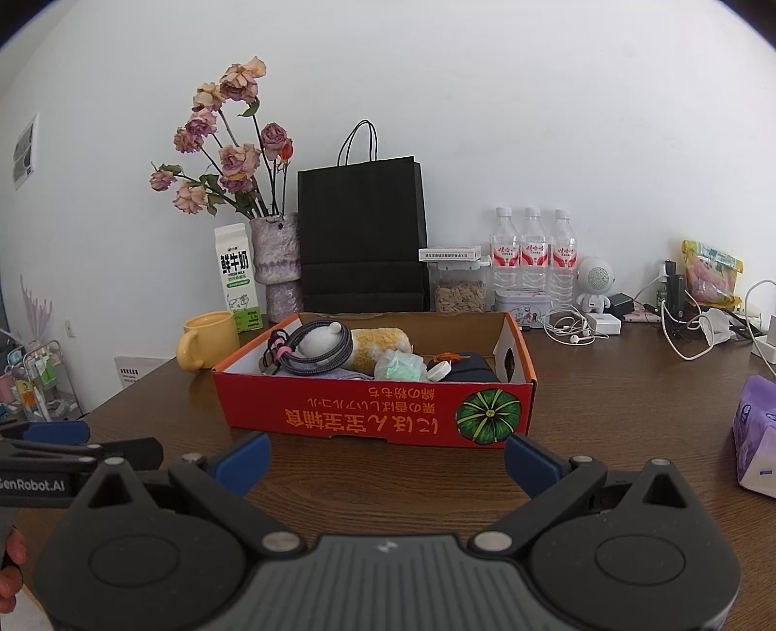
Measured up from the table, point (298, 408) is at 0.04 m.
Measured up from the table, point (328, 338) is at 0.08 m.
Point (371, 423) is 0.03 m above the table.
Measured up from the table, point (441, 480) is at 0.00 m.
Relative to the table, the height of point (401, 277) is 0.09 m.
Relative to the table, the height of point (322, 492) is 0.00 m.
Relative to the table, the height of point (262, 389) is 0.06 m.
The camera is 0.21 m above the table.
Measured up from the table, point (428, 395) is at 0.06 m.
